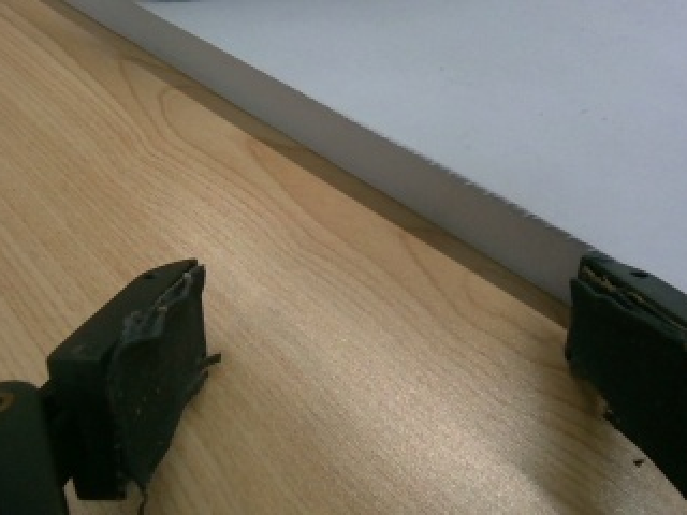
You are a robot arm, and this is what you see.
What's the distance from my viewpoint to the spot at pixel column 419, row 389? Approx. 9.9 cm.
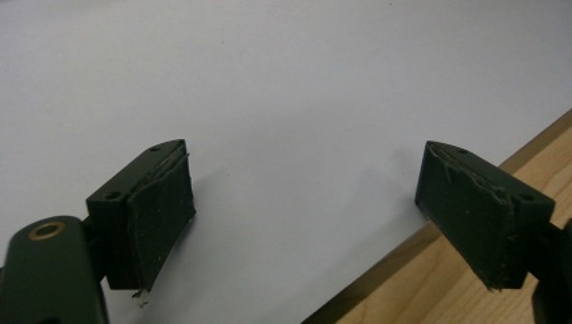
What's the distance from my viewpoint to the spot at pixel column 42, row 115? Approx. 12.5 cm.
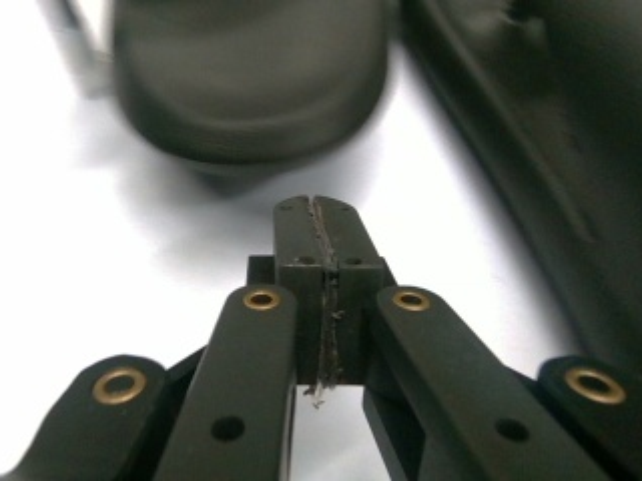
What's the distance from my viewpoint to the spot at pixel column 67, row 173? Approx. 14.5 cm.
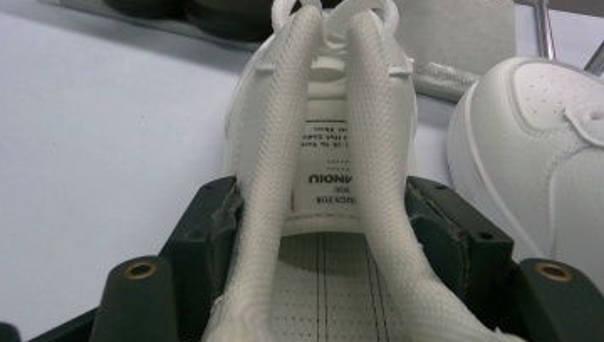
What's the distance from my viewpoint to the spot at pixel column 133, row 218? Approx. 18.5 cm.
